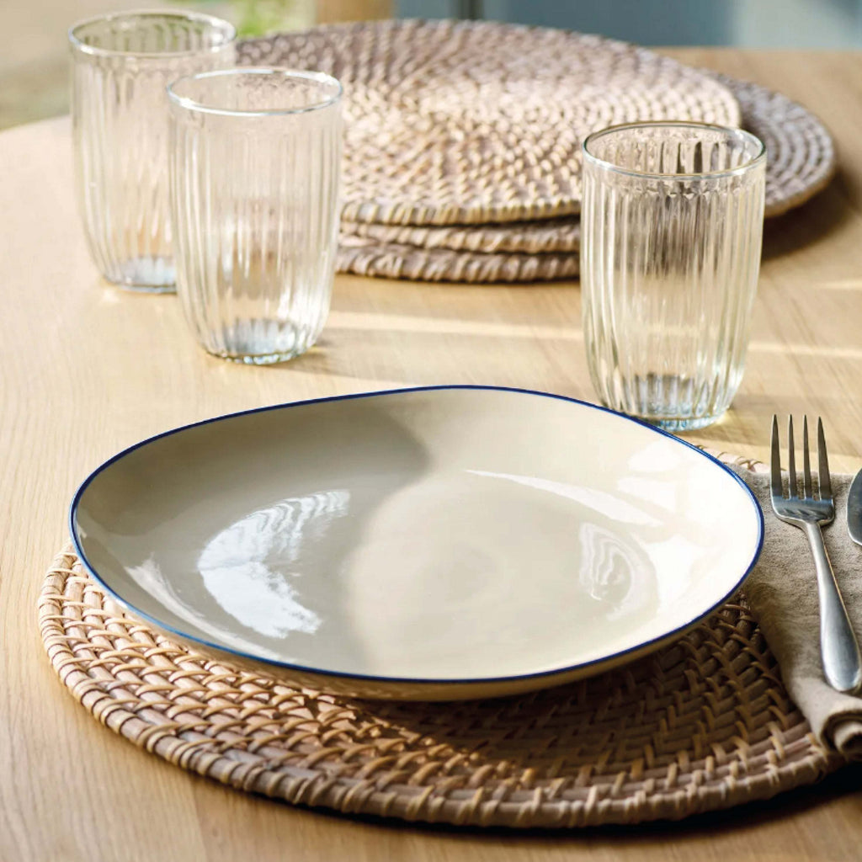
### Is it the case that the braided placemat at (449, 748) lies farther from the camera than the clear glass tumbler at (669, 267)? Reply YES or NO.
NO

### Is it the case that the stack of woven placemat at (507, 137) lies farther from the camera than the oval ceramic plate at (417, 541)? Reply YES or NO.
YES

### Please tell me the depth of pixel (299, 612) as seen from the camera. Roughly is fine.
Pixel (299, 612) appears at a camera distance of 73 centimeters.

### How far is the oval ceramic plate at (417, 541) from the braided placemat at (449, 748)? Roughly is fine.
A straight line from the oval ceramic plate at (417, 541) to the braided placemat at (449, 748) would be 12 centimeters long.

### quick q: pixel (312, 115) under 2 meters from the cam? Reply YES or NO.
YES

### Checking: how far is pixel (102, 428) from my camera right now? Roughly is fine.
Pixel (102, 428) sits 93 centimeters from the camera.

